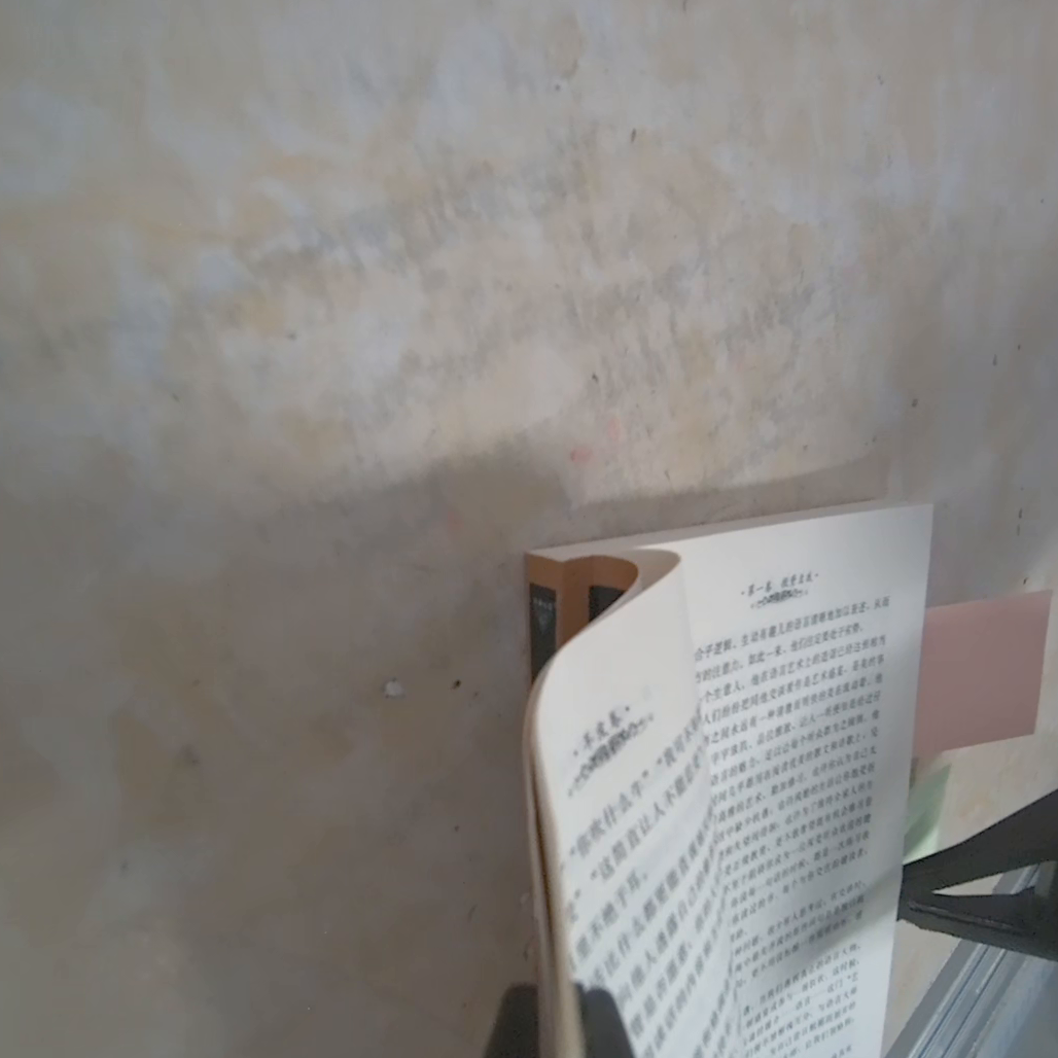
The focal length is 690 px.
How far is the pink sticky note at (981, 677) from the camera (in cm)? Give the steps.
Real size ≈ 4.9 cm
Opposite edges: (976, 745), (989, 599)
Apparent size = √((989 − 976)² + (745 − 599)²) = 147 px
Distance = focal length × real size ÷ apparent size = 690 × 4.9 ÷ 147 = 23.0 cm
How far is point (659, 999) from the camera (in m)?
0.11
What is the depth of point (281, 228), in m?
0.10
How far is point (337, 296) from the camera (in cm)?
11.2
